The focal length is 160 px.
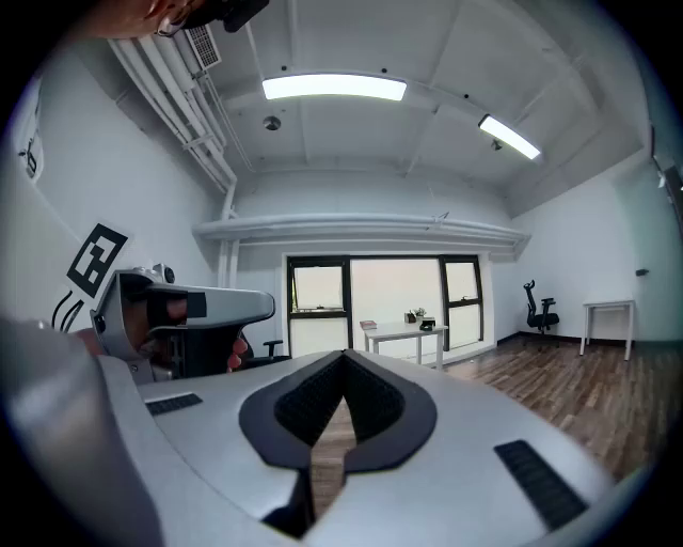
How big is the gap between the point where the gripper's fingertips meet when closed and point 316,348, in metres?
2.477

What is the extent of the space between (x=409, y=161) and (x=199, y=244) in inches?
134.65

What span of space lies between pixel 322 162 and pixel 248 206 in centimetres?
134.5

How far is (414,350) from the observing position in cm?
240.9

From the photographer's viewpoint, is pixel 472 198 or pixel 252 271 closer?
pixel 252 271

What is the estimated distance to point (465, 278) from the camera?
2.632m

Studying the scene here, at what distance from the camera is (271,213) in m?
2.085

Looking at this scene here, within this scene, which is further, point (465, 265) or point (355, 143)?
point (465, 265)

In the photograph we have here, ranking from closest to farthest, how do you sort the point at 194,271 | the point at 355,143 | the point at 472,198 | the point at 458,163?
the point at 194,271
the point at 355,143
the point at 458,163
the point at 472,198

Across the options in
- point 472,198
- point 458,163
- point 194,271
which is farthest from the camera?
point 472,198

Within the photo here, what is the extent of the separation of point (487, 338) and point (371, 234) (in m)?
2.917

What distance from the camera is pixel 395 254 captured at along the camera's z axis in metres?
2.584

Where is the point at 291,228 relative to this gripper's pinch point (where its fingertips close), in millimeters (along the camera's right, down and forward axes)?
(-625, -591, 1758)

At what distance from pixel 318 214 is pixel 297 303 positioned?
1.420 meters

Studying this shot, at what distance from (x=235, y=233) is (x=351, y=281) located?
69.64 inches

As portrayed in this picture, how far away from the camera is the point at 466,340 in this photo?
2.493 m

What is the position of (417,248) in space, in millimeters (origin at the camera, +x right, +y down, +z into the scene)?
(1122, -367, 2311)

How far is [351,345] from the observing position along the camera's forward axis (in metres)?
2.279

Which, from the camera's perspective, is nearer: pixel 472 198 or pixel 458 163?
pixel 458 163

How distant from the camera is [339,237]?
2.244 m

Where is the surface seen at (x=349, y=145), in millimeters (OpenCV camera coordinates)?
(81, -1879, 2030)

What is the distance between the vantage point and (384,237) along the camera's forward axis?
7.536 feet

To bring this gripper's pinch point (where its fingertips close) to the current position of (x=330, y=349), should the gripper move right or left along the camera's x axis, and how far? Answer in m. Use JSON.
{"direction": "left", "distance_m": 0.200}

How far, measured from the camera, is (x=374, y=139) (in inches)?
75.30

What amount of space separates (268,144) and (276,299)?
2.241 m

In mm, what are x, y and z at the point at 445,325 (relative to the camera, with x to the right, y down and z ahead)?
(1738, 905, 2424)

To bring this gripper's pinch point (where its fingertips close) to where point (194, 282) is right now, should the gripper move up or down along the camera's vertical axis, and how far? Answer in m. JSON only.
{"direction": "down", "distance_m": 0.075}
